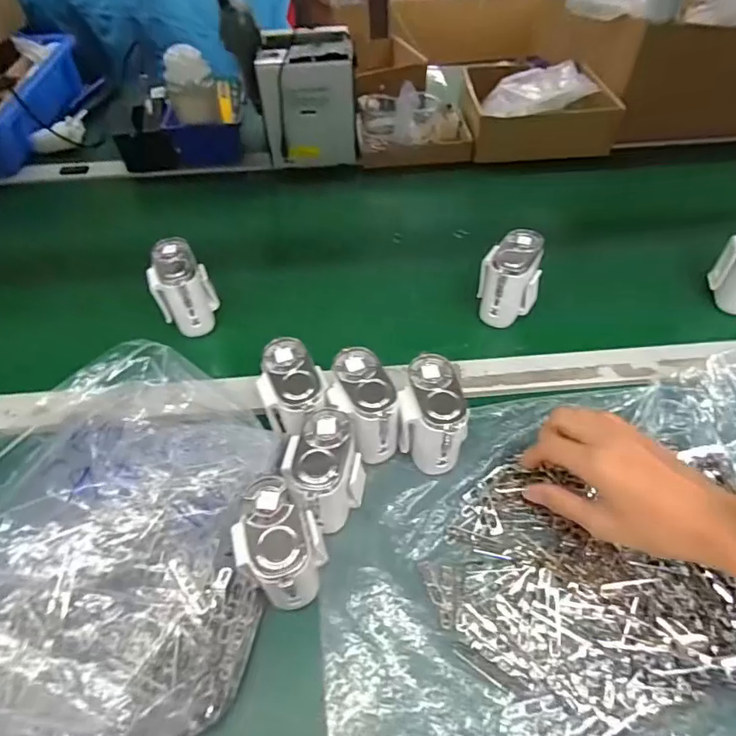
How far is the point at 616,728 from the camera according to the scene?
311mm

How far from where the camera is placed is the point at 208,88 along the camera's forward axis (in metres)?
0.694

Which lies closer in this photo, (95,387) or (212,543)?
(212,543)

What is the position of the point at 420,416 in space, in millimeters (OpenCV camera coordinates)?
(40, 37, 375)

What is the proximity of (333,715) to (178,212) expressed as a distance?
0.741 m

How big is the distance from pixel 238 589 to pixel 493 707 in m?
0.186

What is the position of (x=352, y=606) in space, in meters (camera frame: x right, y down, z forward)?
(-0.011, 0.172, 0.357)

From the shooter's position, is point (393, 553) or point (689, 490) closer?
point (689, 490)

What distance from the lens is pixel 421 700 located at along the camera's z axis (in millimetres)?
322

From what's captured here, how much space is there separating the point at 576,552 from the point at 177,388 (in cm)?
36.9

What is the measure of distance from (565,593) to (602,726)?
0.078m

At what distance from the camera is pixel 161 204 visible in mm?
791

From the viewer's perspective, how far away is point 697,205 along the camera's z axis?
2.505 ft

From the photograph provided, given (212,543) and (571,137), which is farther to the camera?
(571,137)

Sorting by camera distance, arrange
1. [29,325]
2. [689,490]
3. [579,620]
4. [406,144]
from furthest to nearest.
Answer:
[29,325]
[406,144]
[579,620]
[689,490]

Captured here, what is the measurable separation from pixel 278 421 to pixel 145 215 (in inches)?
22.28

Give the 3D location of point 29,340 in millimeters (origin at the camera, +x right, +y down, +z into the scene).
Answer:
(-689, -56, 1010)

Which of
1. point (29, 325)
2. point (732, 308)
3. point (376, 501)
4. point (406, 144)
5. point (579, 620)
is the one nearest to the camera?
point (579, 620)

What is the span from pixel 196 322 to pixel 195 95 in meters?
0.378

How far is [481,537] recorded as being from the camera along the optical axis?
389 millimetres

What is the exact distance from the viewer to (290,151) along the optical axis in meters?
0.714

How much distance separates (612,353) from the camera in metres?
0.505

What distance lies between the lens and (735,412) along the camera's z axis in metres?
0.418
